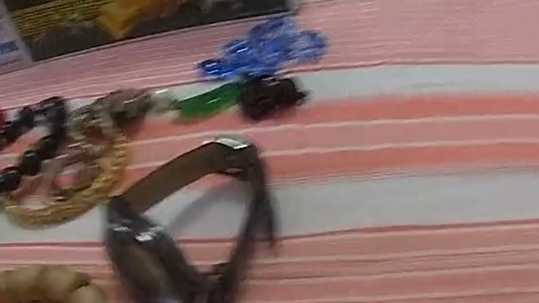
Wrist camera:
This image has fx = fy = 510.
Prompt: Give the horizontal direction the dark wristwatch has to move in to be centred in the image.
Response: Right.

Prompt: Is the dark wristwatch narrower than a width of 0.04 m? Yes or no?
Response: No.

